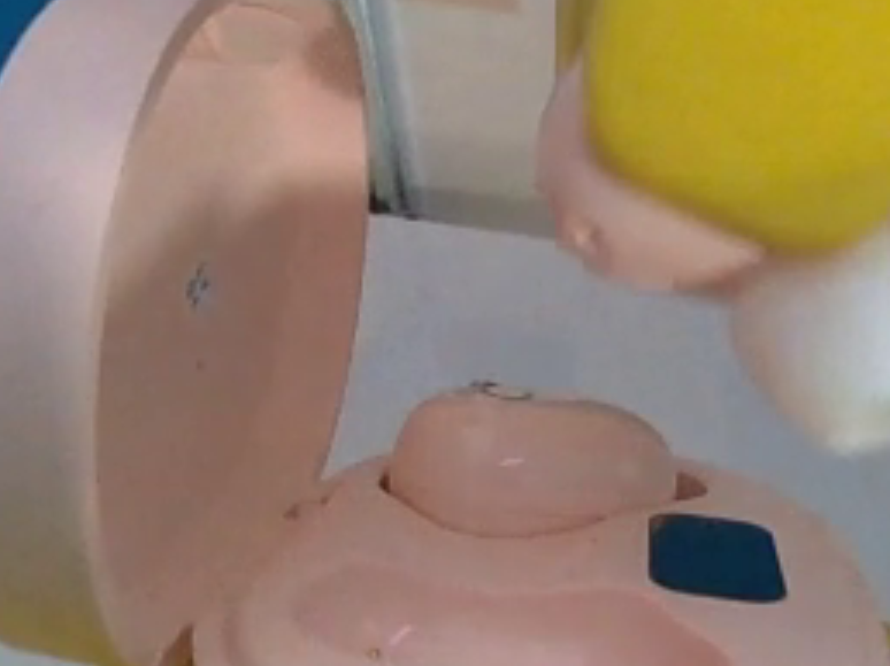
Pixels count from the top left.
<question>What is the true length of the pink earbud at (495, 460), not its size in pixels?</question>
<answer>I'd guess 1.8 cm.</answer>
